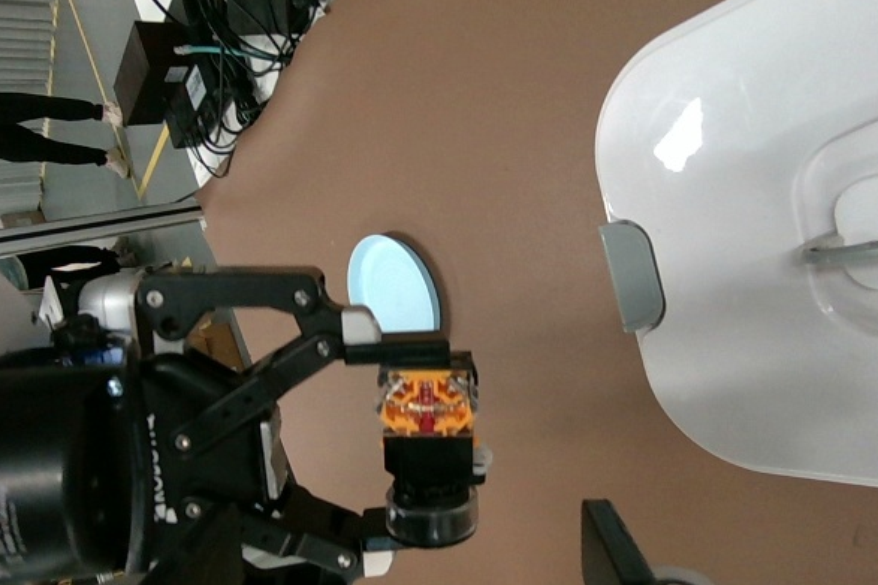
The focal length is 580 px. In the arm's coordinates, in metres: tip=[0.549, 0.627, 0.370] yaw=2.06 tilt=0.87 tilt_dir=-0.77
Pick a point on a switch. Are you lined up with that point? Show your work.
Switch: pixel (428, 421)
Spot straight below the gripper: (737, 318)
Error right in the picture ~ -0.029 m
Error up in the picture ~ 0.004 m
Picture right, in the arm's axes = (cos(yaw), sin(yaw)) = (cos(2.06), sin(2.06)) = (-0.470, 0.883)
Picture up, in the arm's axes = (-sin(yaw), cos(yaw)) = (-0.883, -0.470)
Move = error right * picture right + error up * picture up = -0.029 * (-0.470, 0.883) + 0.004 * (-0.883, -0.470) = (0.010, -0.027) m
Target = tip + move = (0.549, 0.627) + (0.010, -0.027) = (0.559, 0.600) m
Distance to move = sqrt(0.010**2 + (-0.027)**2) = 0.029 m
Lined up (within 0.02 m)? 0.029 >= 0.02, so no
